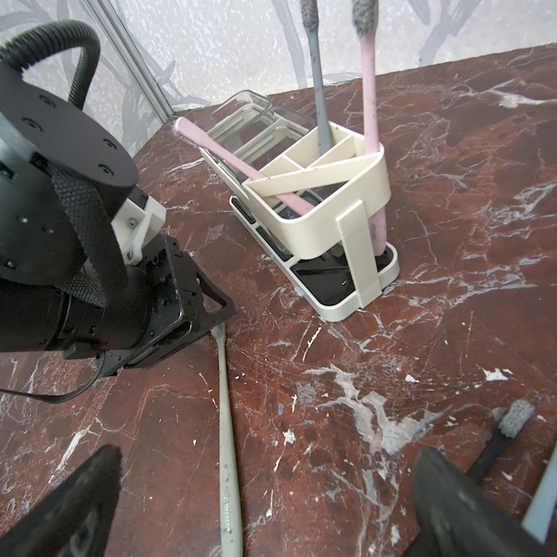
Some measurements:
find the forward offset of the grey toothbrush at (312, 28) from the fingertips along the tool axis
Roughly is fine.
18 centimeters

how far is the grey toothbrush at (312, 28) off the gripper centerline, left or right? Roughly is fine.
right: 3 centimeters

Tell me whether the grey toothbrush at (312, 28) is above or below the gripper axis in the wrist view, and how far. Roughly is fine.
up: 13 centimeters

